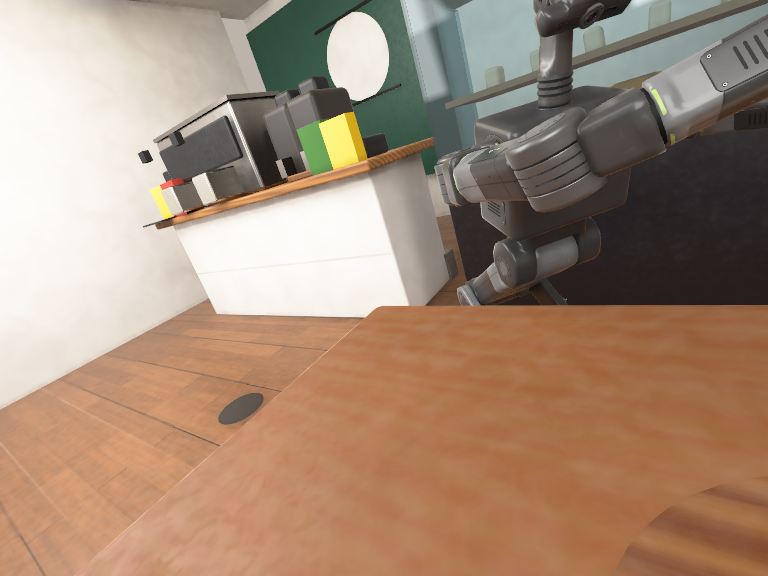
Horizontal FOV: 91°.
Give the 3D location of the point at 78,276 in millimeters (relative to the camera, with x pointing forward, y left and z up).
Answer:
(3718, 3034, 114)

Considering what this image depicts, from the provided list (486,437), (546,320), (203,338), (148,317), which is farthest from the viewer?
(148,317)

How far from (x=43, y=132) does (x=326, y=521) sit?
475.0cm

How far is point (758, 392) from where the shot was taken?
1.412 feet

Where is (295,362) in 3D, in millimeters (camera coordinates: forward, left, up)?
(2441, 577, -486)

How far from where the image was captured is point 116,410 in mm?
2564

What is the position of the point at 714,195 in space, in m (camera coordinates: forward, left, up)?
(1.512, -1.335, 0.374)

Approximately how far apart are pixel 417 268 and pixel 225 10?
4.99 m

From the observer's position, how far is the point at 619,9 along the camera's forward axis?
0.64m

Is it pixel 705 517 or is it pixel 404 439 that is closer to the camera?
pixel 705 517

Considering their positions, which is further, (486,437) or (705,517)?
(486,437)

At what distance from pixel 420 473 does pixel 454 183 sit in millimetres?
487

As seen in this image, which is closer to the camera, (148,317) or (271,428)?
(271,428)

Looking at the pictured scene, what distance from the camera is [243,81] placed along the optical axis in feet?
17.30

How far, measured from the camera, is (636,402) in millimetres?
467

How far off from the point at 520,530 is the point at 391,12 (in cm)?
519.6

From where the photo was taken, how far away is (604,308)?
0.68m

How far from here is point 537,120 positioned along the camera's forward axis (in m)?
0.71

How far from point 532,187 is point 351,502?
440 millimetres

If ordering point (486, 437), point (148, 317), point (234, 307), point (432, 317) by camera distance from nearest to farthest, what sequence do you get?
point (486, 437), point (432, 317), point (234, 307), point (148, 317)

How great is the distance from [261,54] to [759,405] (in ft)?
21.61

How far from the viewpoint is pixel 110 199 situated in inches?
155.67

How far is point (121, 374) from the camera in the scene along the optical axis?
10.421 ft
